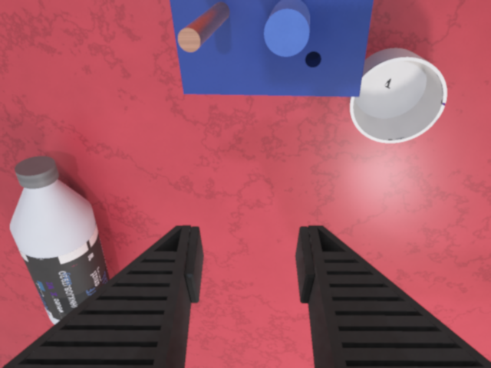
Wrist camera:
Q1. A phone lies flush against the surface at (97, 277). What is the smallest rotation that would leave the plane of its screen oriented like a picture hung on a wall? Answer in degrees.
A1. 11°

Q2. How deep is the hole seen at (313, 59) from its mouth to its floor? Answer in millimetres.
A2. 14 millimeters

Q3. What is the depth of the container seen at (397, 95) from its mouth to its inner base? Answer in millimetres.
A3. 29 millimeters

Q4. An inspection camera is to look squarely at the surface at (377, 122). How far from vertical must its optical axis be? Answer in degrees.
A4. 83°

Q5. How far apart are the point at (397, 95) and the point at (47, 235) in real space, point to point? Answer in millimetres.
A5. 297 millimeters

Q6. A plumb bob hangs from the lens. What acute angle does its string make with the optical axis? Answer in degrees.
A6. 37°

